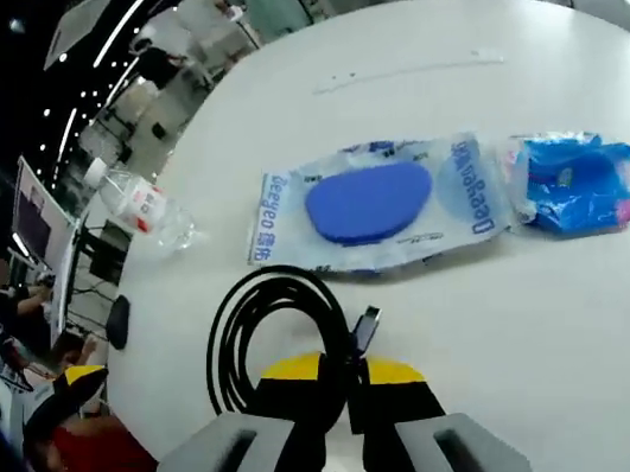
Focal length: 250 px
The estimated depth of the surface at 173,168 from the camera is 50.0 centimetres.
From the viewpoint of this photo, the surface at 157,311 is 29.6 centimetres away.
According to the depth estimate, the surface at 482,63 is 23.0 centimetres from the camera.
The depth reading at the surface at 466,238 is 13.9 centimetres.
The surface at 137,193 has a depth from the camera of 23.6 centimetres.
